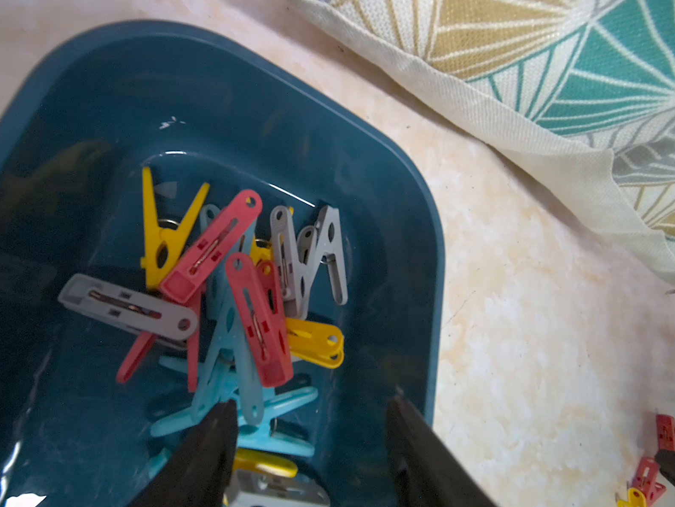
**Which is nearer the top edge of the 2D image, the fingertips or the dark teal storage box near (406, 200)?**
the dark teal storage box near (406, 200)

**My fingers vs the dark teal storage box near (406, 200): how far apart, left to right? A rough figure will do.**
right by 5 cm

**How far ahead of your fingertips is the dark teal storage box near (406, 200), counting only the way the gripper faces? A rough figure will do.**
roughly 8 cm

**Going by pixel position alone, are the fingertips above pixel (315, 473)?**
yes

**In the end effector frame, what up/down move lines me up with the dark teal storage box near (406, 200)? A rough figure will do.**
up by 4 cm

